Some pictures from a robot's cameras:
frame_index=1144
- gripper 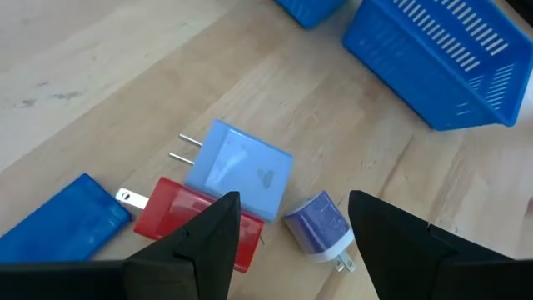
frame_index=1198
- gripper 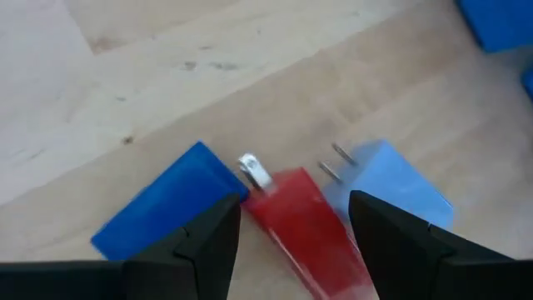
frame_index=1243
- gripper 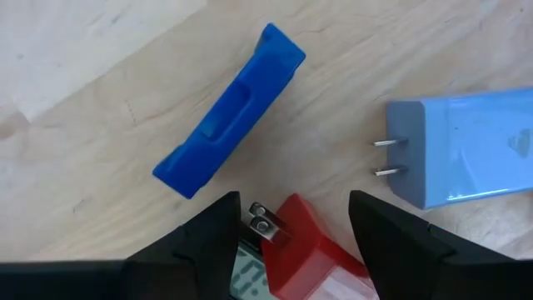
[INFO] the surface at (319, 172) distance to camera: 13 cm
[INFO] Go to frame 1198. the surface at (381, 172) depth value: 13 cm
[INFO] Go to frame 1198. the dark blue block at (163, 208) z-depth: 11 cm
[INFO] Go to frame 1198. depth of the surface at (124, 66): 13 cm
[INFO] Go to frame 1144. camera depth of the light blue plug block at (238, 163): 16 cm
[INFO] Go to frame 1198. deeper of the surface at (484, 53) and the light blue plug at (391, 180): The surface at (484, 53)
